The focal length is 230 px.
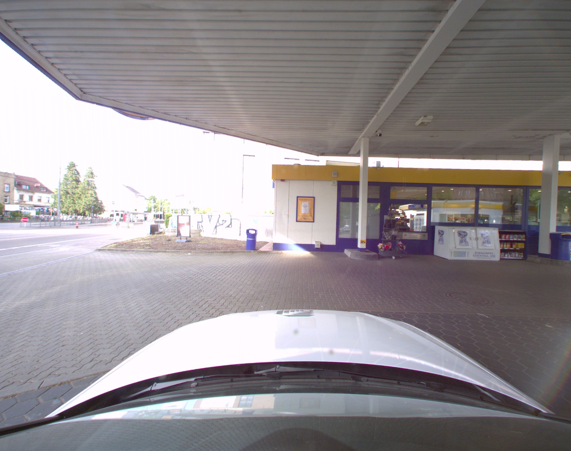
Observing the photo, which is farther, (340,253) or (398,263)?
(340,253)

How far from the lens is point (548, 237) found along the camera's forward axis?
25.9ft

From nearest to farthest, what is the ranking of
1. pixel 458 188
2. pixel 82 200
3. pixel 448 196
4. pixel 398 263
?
pixel 398 263 < pixel 458 188 < pixel 448 196 < pixel 82 200

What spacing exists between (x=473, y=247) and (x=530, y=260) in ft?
7.71

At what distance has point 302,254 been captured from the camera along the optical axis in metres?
8.86

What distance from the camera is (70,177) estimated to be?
64765 millimetres

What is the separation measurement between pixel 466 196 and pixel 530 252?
4340 mm

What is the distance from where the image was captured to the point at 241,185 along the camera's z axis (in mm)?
39741

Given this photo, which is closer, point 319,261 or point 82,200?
point 319,261

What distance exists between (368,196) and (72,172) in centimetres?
8526

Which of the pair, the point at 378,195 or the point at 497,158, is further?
the point at 497,158

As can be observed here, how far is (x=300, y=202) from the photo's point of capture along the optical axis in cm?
934

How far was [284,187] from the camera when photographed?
9.38 meters

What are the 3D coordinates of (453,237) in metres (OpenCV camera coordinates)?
(6.18, 0.43, 8.12)

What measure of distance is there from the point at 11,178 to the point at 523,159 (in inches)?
3967

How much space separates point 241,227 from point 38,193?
295 ft

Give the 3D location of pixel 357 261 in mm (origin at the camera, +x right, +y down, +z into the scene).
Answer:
(2447, 1188, 7533)

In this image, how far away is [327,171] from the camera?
30.1 ft

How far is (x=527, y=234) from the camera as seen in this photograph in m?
8.82

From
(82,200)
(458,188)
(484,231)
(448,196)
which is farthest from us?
(82,200)

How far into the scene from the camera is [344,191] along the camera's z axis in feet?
30.5

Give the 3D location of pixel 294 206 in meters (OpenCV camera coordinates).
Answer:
(0.39, -0.77, 9.36)

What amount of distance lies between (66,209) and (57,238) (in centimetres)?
6228
